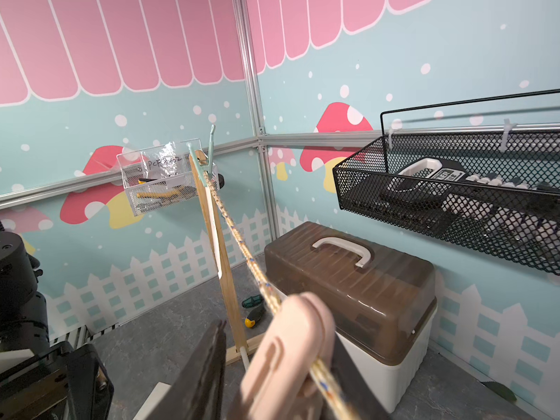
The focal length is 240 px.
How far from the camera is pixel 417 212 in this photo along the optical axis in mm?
335

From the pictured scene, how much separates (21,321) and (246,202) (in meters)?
0.760

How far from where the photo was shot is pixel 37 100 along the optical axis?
541 millimetres

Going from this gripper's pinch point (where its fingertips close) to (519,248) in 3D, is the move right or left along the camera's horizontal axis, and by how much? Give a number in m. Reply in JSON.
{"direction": "right", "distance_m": 0.256}

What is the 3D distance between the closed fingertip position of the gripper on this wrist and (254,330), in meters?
0.594

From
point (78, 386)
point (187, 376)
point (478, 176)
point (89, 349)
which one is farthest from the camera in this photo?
point (478, 176)

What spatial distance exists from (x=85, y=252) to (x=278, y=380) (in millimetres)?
845

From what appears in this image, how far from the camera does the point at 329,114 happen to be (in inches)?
24.98

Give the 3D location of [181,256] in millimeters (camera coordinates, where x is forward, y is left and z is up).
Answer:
(844, 364, -158)

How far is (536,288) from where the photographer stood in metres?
0.402

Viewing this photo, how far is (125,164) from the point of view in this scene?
0.655m

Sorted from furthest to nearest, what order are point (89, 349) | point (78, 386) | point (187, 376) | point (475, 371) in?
point (475, 371)
point (89, 349)
point (78, 386)
point (187, 376)

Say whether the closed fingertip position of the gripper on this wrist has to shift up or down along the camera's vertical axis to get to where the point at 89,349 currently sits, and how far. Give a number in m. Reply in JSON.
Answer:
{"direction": "down", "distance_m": 0.072}

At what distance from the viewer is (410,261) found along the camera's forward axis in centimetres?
45.8

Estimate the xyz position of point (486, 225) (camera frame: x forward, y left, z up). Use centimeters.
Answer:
(28.5, -23.5, -1.6)

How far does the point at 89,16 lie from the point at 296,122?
61.1 cm

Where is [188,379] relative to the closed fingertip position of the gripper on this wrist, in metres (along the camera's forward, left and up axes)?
(-0.028, 0.021, 0.002)

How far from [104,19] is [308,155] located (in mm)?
656

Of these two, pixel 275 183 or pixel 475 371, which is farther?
pixel 275 183

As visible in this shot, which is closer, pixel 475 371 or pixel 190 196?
pixel 475 371

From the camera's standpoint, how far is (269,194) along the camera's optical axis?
0.982 meters

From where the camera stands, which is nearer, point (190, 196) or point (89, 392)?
point (89, 392)

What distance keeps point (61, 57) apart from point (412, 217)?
0.851 m

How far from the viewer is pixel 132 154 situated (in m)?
0.665

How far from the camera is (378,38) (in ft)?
1.570

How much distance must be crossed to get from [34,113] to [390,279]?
2.894 ft

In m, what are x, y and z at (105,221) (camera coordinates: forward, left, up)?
(0.681, 0.530, -0.030)
